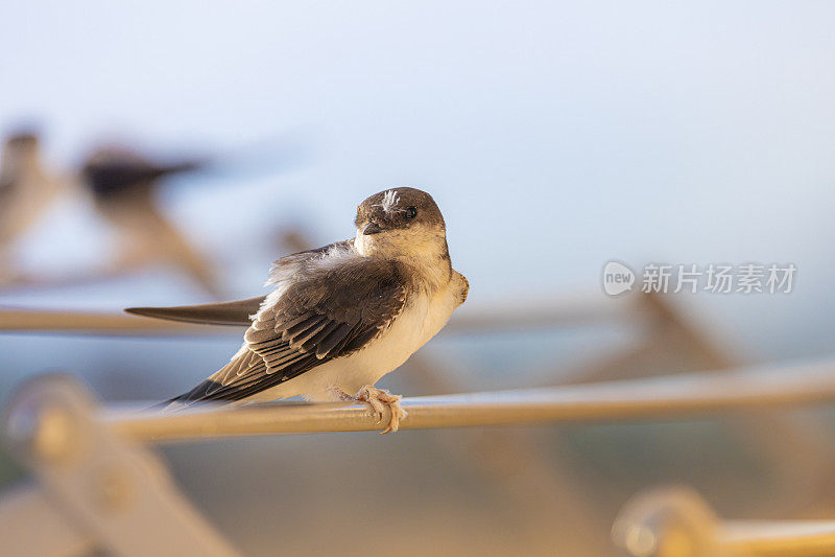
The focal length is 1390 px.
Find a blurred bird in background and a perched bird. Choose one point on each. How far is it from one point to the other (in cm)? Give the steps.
Blurred bird in background: at (144, 212), depth ≈ 81.0 cm
Perched bird: at (339, 312), depth ≈ 40.4 cm
Offset across the image ≈ 14.4 cm
Depth offset = 81.0 - 40.4 = 40.6 cm
Total distance = √(offset across the image² + depth offset²) = √(14.4² + 40.6²) = 43.1 cm
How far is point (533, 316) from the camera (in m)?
0.68
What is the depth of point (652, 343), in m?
0.79
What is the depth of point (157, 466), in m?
0.36
